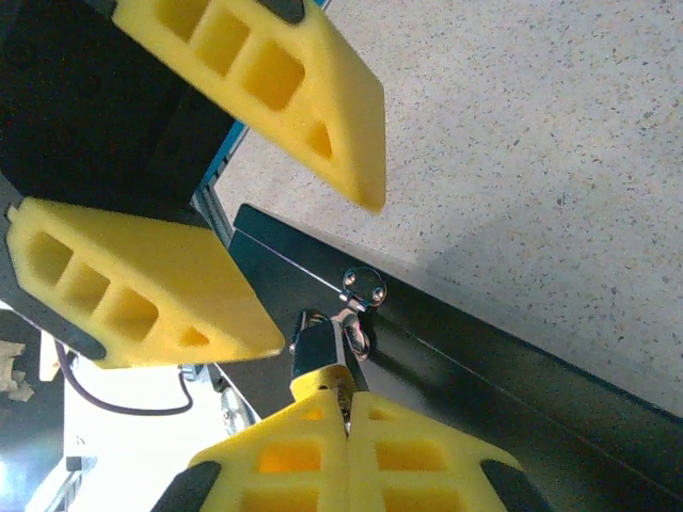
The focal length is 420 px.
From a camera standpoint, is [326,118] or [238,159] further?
[238,159]

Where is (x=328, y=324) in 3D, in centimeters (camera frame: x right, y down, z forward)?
(-0.4, 1.9, 12.4)

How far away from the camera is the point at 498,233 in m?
0.319

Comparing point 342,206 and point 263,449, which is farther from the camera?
point 342,206

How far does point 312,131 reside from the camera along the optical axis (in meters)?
0.080

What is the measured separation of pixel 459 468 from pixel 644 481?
6.5cm

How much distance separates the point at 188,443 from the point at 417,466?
55.1 cm

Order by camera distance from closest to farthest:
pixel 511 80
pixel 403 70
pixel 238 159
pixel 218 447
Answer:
pixel 218 447 → pixel 511 80 → pixel 403 70 → pixel 238 159

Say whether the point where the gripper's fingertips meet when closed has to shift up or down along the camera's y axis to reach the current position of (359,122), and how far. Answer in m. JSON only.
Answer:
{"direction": "up", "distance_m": 0.062}

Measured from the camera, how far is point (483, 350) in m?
0.125

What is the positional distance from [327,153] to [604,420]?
0.306 feet

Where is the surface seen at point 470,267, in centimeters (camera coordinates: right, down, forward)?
(10.0, 0.5, 32.9)

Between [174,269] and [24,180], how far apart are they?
41mm

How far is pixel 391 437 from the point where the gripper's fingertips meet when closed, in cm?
2.3

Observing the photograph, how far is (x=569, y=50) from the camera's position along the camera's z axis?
31.8 centimetres

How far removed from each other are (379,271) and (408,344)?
1.15 inches

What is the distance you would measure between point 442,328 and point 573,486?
0.054m

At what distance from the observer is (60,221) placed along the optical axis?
92mm

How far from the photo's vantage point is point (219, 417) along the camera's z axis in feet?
1.655

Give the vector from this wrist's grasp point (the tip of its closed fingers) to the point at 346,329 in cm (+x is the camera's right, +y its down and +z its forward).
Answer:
(0.0, -0.9, 6.3)

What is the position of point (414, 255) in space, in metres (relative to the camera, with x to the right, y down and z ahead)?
(0.063, -0.004, 0.368)

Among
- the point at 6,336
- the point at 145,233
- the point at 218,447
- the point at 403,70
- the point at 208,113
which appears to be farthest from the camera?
the point at 6,336

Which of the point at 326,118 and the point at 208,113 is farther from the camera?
the point at 208,113

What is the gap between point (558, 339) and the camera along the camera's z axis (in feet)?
0.891

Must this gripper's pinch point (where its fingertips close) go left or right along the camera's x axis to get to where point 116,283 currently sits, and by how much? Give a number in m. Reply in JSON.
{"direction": "left", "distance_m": 0.051}

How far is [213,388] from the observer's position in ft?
1.678

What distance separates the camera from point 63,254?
0.098 meters
